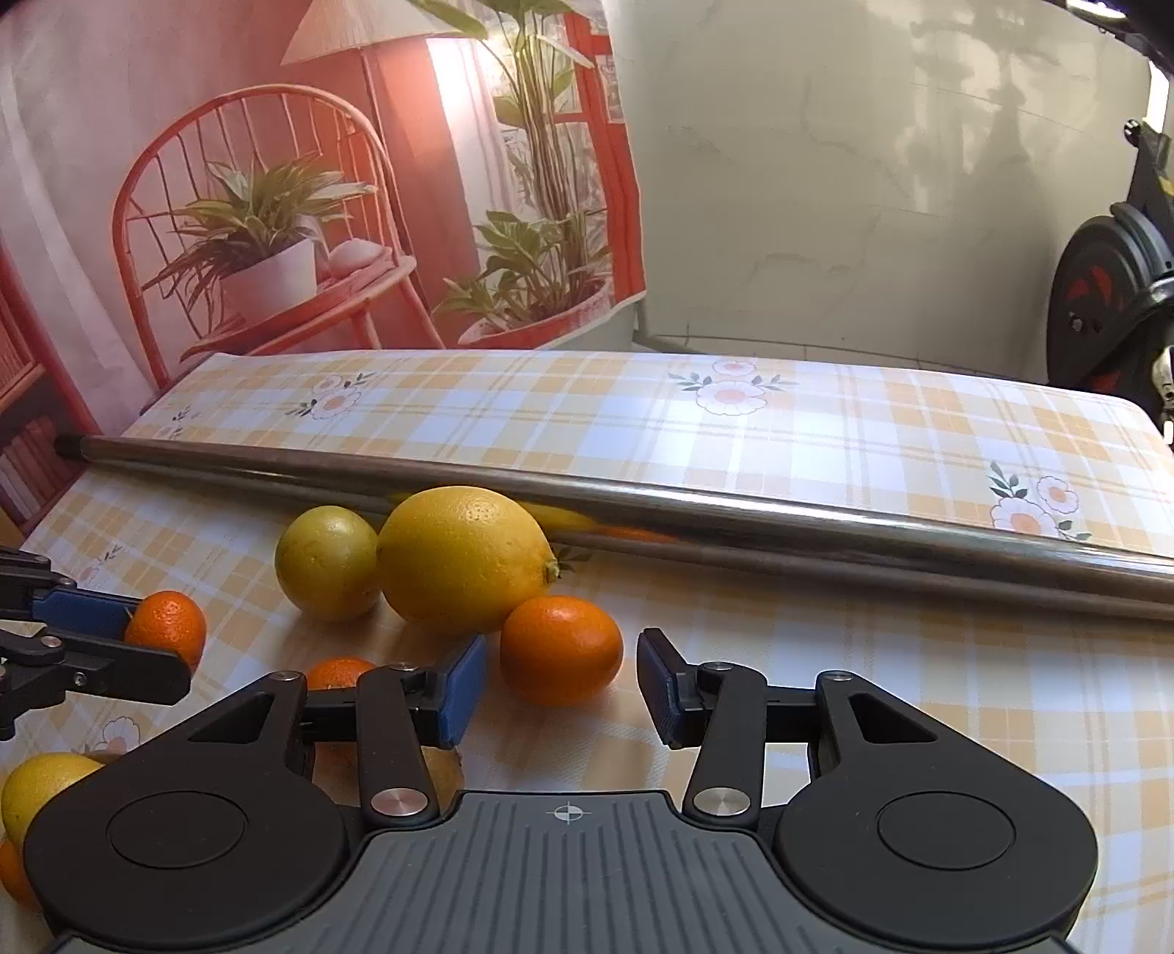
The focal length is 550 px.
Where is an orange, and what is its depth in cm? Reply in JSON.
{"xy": [560, 643], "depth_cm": 15.9}
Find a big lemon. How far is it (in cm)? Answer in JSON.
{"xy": [462, 555], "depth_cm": 17.2}
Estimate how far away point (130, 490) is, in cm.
34.2
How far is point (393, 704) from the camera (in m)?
0.084
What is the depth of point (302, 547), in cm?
19.4
